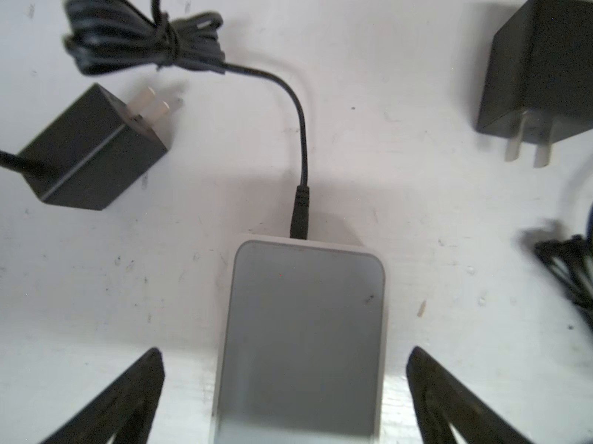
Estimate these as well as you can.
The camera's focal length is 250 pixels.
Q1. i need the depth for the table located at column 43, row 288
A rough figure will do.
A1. around 13 centimetres

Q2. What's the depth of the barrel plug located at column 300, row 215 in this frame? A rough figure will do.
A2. around 12 centimetres

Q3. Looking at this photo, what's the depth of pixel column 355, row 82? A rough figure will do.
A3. around 13 centimetres

